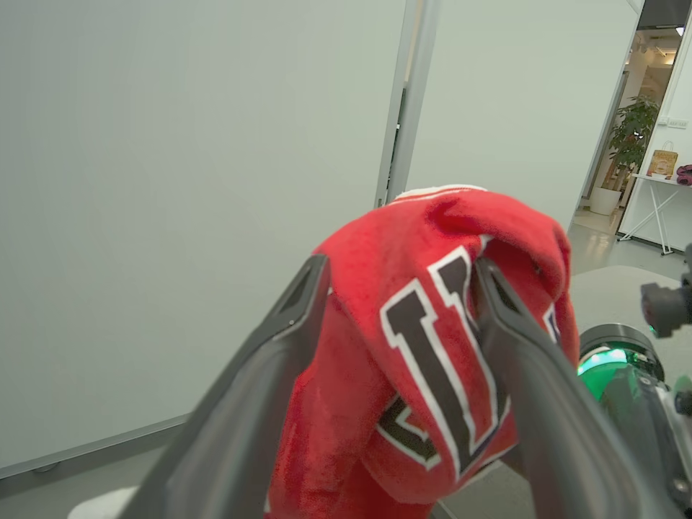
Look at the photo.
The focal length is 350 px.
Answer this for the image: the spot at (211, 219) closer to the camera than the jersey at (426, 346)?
No

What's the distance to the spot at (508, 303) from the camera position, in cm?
8.3

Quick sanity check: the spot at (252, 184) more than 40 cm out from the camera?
Yes

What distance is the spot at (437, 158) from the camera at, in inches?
31.7

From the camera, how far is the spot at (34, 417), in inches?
22.2

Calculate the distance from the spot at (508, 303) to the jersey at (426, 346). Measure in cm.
2.3

